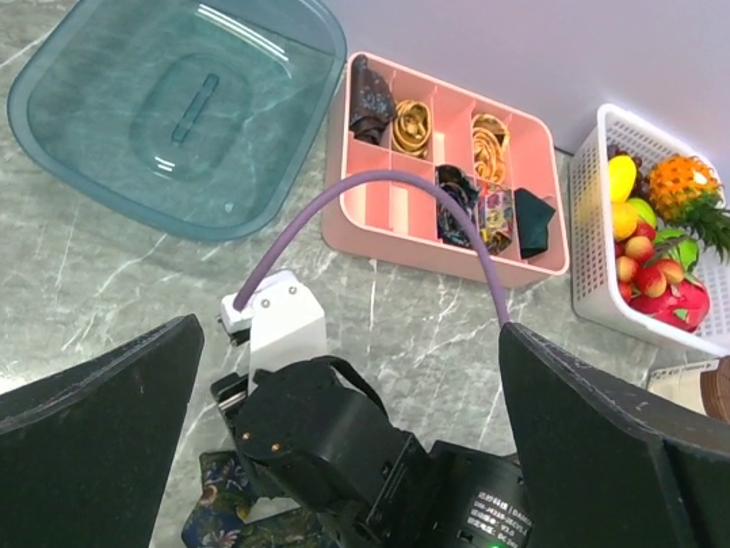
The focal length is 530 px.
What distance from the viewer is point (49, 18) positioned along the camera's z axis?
1.840 feet

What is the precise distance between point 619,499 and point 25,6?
0.696 meters

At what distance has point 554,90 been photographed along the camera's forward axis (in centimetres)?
75.4

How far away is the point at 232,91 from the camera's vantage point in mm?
625

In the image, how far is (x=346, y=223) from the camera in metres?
0.547

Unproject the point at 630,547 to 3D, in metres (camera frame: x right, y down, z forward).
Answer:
(0.037, 0.038, 0.074)

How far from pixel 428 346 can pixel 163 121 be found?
390mm

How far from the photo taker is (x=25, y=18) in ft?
1.802

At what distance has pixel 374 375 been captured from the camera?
58.1 cm

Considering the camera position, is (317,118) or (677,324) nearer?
(317,118)

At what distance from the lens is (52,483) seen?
0.081 m

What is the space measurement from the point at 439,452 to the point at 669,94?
68.8cm

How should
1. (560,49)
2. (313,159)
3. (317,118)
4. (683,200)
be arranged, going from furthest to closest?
(683,200)
(560,49)
(313,159)
(317,118)

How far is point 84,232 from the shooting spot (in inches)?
19.79

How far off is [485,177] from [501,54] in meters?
0.168

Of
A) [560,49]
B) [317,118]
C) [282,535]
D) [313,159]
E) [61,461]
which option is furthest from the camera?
[560,49]

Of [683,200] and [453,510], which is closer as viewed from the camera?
[453,510]

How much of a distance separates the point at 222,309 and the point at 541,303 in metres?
0.509

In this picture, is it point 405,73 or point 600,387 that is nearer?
point 600,387

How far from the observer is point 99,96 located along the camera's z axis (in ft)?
1.815

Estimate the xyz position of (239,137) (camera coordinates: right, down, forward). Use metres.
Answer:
(-0.145, -0.157, 0.609)

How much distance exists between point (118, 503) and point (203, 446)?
40.9cm

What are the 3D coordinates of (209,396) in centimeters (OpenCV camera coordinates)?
(-14.6, 11.5, 49.9)
